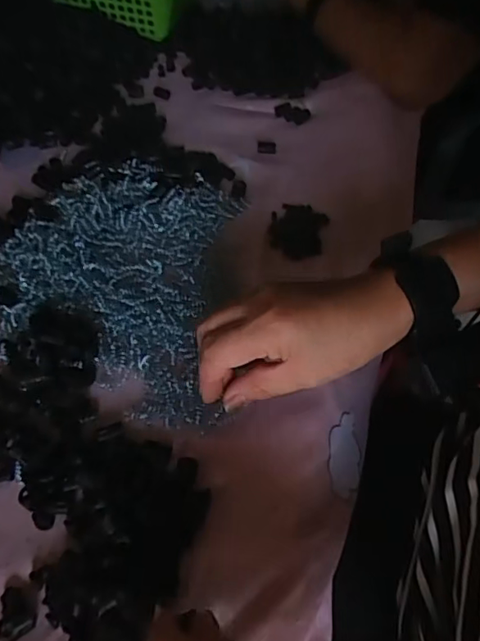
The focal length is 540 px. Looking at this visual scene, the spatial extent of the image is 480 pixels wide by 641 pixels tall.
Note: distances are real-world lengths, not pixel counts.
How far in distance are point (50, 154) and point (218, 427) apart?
37.7 cm

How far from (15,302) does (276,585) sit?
28.8 cm

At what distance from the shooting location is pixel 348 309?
1.091 feet

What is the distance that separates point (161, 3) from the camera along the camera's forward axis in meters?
0.666

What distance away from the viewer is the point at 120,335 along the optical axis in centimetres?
42.9

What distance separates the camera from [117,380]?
1.344 feet

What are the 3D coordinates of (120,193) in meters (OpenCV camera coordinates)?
(-0.115, -0.123, 0.520)

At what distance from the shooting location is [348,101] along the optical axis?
620 millimetres

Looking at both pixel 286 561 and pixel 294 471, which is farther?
pixel 294 471

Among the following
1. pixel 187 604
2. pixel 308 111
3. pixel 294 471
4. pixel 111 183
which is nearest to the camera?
pixel 187 604

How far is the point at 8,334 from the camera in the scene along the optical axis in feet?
1.398

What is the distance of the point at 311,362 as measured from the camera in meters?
0.335

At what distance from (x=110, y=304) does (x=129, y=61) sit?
0.387 metres

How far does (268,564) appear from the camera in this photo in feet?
1.072

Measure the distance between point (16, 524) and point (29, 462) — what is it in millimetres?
38

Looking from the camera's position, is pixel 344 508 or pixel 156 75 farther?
pixel 156 75

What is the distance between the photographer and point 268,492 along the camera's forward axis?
1.167 ft

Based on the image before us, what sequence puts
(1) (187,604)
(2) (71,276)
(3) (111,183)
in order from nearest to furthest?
(1) (187,604), (2) (71,276), (3) (111,183)

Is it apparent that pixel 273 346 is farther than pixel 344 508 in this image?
No

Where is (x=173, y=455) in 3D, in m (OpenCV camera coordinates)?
(-0.046, 0.092, 0.369)

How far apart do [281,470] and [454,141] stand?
49.6cm

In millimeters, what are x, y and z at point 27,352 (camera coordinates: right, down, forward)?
(-159, 23, 404)

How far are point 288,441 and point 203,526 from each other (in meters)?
0.084
